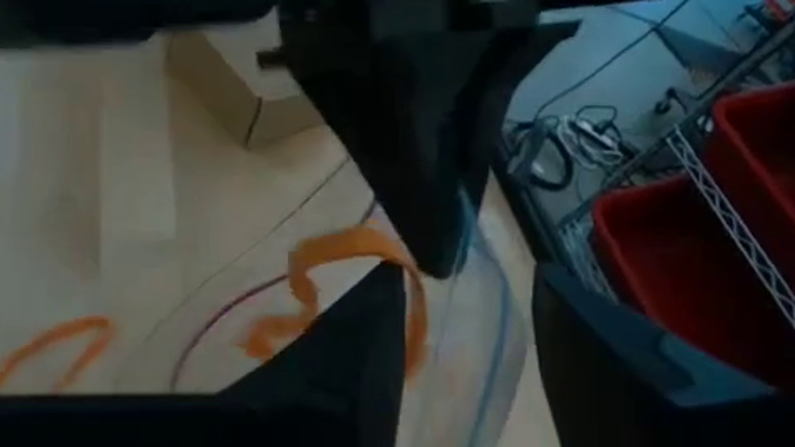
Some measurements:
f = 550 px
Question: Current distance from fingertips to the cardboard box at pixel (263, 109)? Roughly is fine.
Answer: Approximately 31 centimetres.

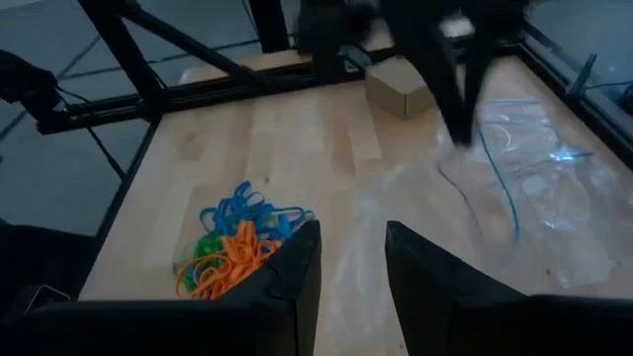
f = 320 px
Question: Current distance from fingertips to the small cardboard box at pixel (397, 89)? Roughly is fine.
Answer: Approximately 45 centimetres.

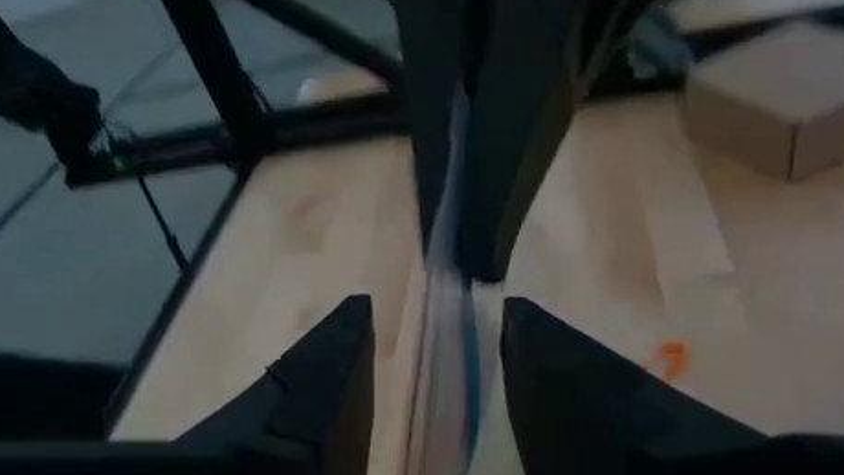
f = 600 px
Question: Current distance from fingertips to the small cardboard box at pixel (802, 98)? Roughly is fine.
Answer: Approximately 41 centimetres.

